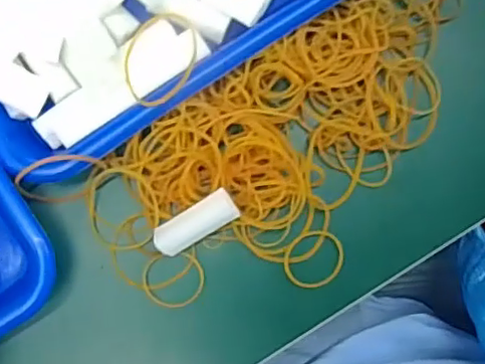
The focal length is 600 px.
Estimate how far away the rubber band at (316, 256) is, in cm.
33.3
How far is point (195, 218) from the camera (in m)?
0.318
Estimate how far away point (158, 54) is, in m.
0.310
